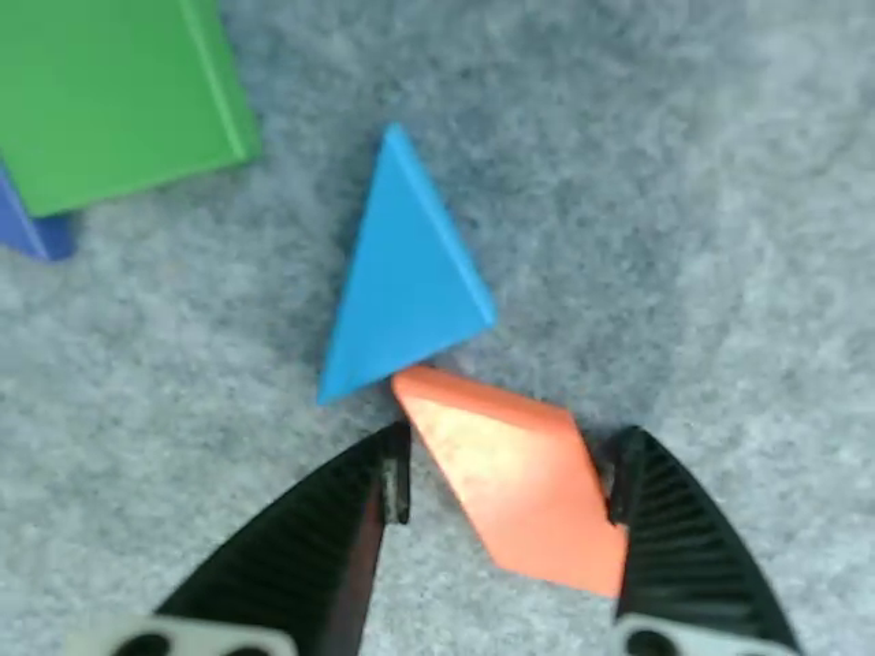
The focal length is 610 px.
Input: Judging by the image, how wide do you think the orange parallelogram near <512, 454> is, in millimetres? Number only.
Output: 26
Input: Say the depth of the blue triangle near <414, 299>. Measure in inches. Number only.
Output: 3.9
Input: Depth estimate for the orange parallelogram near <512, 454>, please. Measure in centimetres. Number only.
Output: 10.9
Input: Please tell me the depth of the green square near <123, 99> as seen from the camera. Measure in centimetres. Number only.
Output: 8.4
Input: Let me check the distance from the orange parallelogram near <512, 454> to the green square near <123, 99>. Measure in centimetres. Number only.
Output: 8.1
